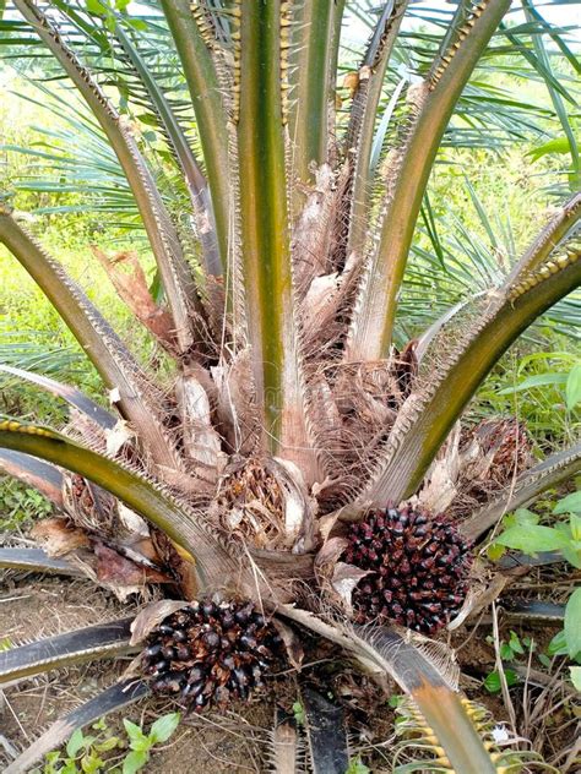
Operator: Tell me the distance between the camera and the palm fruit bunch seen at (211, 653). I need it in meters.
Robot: 1.99m, roughly.
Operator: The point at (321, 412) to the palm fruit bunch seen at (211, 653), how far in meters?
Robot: roughly 0.49m
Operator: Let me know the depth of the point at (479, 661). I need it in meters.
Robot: 2.16m.
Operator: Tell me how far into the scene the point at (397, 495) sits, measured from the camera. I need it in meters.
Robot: Roughly 2.06m from the viewpoint.
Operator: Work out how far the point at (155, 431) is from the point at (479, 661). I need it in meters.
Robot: About 0.77m.
